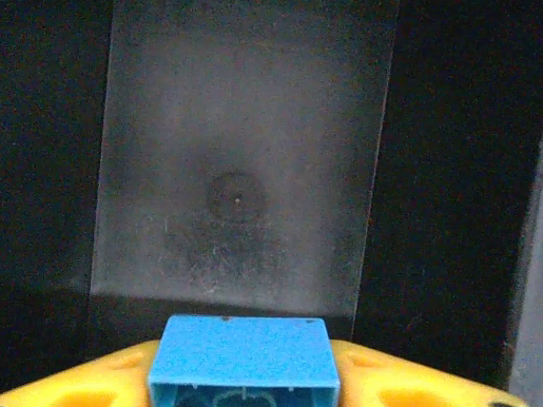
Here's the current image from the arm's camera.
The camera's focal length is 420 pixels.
[INFO] blue brick in view: yes
